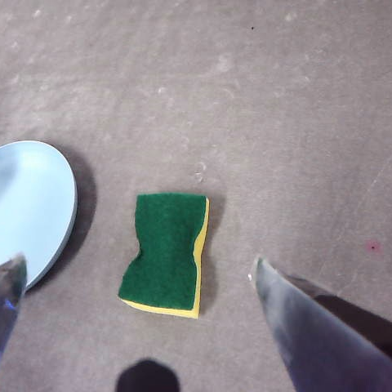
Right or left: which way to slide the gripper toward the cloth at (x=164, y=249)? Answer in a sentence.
The cloth at (x=164, y=249) is positioned to the gripper's right.
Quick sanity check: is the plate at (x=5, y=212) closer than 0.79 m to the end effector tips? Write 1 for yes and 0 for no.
1
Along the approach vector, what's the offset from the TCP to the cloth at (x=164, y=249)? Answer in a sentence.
For the fingertips to be even with the cloth at (x=164, y=249), the arm must advance 0.160 m.
